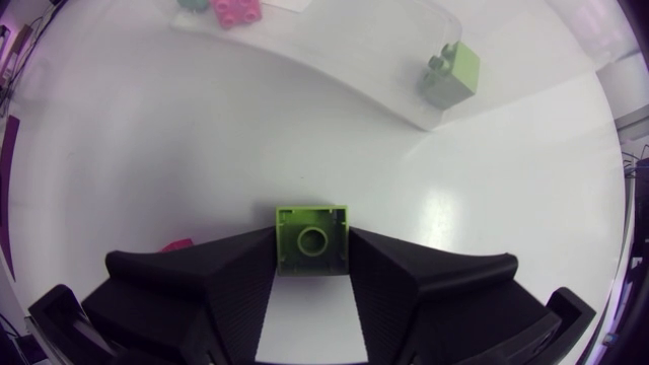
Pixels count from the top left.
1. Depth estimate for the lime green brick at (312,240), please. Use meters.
0.129 meters
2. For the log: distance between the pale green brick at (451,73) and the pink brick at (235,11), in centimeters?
14.0 centimeters
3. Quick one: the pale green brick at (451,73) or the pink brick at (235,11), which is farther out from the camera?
the pink brick
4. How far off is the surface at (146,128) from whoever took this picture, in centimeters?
12.7 centimeters
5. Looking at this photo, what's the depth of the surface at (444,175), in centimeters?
12.6 centimeters
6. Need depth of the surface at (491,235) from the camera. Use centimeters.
12.0 centimeters
